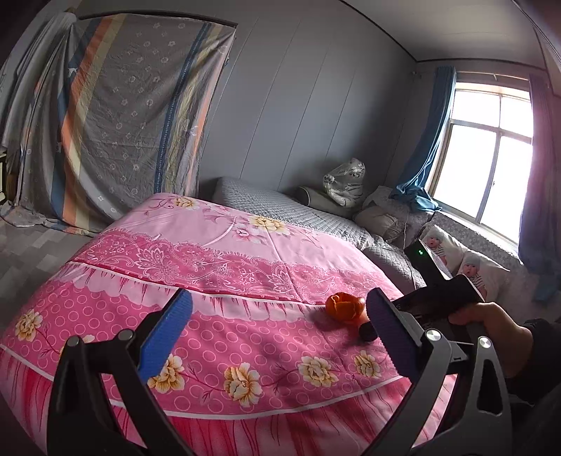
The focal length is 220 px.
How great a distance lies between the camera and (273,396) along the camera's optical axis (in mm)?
166

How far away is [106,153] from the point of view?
100.9 cm

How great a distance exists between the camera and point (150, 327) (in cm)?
7.2

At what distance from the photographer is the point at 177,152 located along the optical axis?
47.67 inches

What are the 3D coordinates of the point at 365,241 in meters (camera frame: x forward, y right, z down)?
(1.439, 0.596, 0.095)

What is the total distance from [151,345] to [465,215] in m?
2.441

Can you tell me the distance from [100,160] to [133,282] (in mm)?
1359

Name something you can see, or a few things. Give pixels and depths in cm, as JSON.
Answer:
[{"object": "peel", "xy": [343, 307], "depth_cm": 31.7}]

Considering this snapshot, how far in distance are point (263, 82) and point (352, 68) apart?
1.056 metres

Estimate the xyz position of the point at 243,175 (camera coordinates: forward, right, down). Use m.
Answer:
(1.957, -0.349, -0.486)

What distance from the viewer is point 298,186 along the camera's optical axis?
2.177m

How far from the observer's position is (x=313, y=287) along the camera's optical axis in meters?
0.409

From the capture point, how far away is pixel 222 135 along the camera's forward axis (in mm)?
1737

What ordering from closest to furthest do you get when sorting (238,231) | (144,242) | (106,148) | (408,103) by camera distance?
(144,242) < (238,231) < (106,148) < (408,103)

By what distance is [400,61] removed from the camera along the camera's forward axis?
1.886 meters

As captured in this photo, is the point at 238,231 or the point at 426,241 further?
the point at 426,241

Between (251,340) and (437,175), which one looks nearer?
(251,340)

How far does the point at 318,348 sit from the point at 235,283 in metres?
0.166
